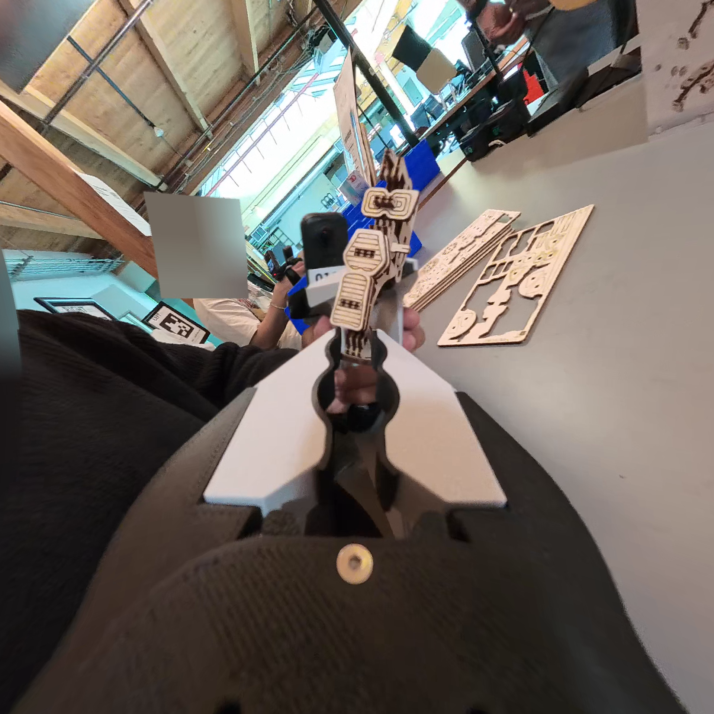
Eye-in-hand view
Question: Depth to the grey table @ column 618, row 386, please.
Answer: approximately 0.157 m

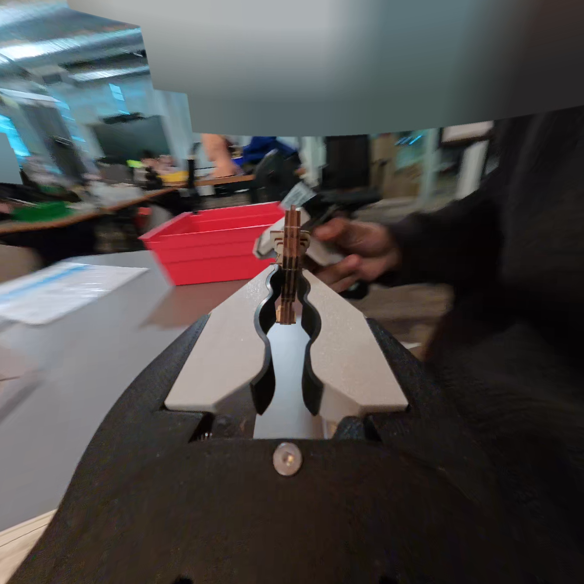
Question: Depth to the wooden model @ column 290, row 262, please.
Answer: approximately 0.132 m

